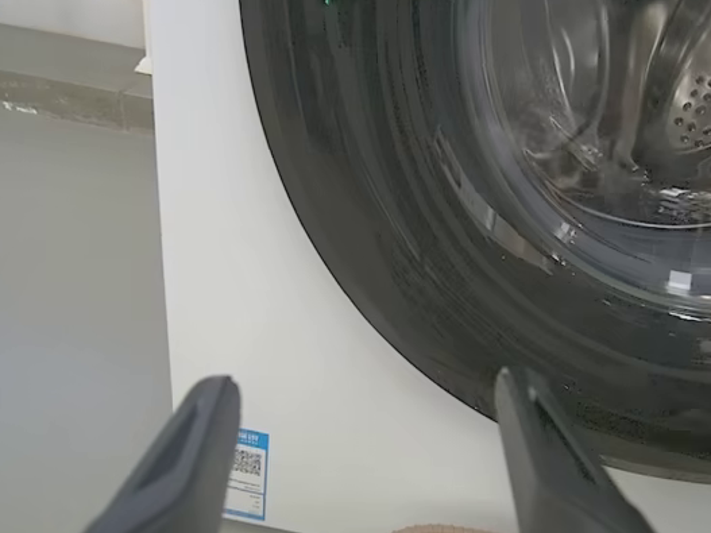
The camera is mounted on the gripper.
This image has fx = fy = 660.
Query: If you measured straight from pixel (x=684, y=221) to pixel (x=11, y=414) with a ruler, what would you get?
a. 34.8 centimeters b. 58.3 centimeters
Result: b
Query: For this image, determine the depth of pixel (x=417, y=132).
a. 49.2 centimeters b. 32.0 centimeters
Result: b
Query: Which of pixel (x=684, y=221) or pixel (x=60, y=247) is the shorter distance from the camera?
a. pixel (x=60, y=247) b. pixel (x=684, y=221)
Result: b
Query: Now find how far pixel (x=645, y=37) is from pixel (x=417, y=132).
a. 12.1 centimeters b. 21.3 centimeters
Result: a
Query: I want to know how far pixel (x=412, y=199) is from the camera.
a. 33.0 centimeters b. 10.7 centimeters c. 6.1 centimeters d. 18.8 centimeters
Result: a
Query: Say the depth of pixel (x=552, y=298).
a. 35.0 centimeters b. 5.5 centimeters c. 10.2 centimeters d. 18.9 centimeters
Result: a
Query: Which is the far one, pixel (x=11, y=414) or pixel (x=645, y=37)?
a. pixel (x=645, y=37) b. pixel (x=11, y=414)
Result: b
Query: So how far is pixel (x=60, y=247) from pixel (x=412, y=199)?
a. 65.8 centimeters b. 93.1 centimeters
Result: a
